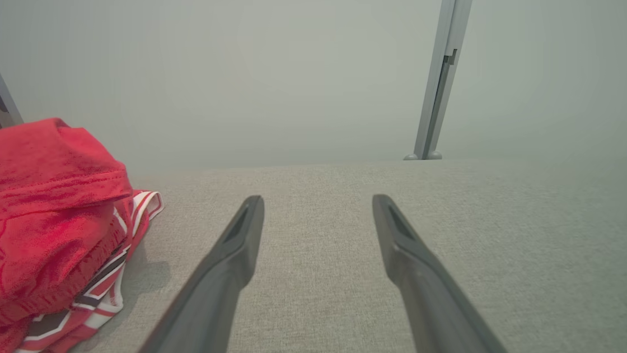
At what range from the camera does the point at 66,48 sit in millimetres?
578

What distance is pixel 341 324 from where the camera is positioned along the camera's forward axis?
198 mm

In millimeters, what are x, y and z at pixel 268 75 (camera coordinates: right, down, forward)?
(-100, -229, 633)

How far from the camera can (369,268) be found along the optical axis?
24.0cm

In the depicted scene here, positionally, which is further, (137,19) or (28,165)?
(137,19)

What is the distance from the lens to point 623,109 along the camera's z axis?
2.308 ft

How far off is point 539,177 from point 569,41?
0.50 metres

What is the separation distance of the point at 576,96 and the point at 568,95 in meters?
0.03

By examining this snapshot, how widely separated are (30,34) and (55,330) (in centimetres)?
69.1

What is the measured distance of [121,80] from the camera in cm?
61.9

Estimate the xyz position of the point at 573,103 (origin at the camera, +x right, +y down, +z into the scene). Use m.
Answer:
(0.705, -0.198, 0.697)

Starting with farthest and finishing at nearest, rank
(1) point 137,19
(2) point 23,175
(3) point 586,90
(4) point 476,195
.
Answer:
(3) point 586,90, (1) point 137,19, (4) point 476,195, (2) point 23,175

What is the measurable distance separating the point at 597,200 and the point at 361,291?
1.175 feet

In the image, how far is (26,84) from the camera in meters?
0.61

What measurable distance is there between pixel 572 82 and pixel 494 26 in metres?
0.28

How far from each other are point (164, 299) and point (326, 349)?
5.35 inches

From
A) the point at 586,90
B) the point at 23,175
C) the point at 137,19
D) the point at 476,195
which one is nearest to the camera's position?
the point at 23,175

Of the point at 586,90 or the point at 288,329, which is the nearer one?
the point at 288,329

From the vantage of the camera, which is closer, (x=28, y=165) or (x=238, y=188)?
(x=28, y=165)

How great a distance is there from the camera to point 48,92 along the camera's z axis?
0.62m

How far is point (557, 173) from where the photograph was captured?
403 millimetres

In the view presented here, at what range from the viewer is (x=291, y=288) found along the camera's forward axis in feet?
0.74

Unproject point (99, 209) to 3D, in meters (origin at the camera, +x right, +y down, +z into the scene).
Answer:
(-0.145, 0.022, 0.189)
